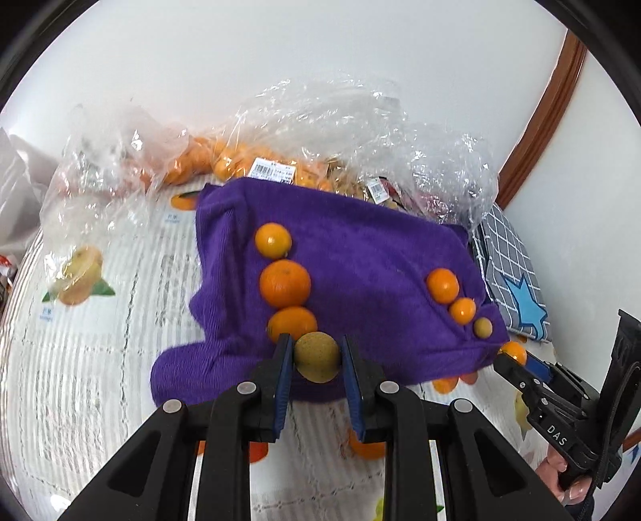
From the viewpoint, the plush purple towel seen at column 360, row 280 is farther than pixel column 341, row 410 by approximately 8.6 centimeters.
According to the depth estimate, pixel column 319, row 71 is 28.1 centimeters from the camera.
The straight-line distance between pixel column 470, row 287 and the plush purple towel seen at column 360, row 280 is 17.6 centimeters.
